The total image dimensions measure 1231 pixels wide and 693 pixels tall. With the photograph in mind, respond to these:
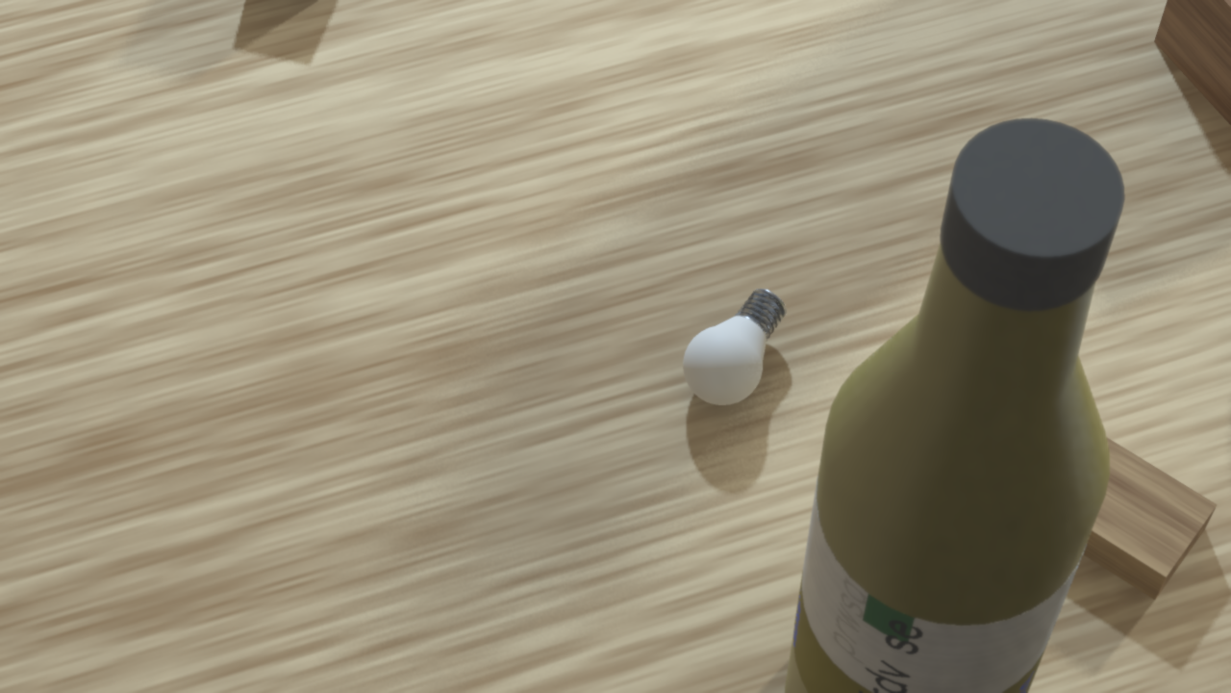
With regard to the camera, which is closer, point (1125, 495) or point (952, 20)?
point (1125, 495)

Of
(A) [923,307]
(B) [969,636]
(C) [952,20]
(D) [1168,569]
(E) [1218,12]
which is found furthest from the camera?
(C) [952,20]

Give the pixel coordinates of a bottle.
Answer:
(967,440)

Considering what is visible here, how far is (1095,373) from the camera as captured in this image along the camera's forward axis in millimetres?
629

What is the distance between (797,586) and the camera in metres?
0.593

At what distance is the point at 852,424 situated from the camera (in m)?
0.446

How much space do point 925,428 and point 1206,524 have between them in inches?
7.97

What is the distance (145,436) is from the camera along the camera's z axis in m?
0.619

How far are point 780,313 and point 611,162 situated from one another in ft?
0.268

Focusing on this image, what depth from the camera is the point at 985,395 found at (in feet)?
1.344

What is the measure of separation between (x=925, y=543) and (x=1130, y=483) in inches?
6.83

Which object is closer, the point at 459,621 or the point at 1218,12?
the point at 459,621

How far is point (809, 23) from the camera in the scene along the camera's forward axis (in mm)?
700

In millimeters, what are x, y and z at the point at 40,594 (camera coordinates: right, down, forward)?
(-157, 68, 593)

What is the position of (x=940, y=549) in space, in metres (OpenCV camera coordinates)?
(0.066, 0.041, 0.438)

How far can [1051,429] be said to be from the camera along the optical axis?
0.422m

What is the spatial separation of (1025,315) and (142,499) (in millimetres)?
306

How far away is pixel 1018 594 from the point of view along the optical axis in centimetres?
45.2
